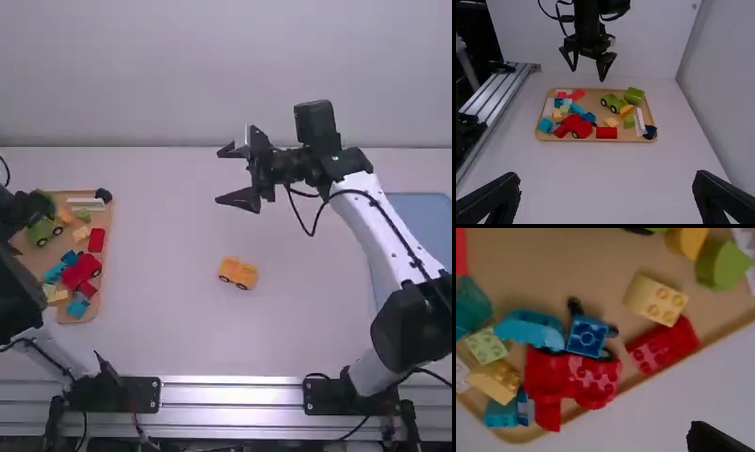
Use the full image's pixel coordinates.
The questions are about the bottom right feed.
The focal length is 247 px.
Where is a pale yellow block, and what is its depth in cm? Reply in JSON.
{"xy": [657, 299], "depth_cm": 22.0}
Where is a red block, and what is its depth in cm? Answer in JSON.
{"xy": [663, 346], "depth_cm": 23.5}
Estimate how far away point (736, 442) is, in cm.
7.4
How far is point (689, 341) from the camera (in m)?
0.235
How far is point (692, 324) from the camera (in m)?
0.249
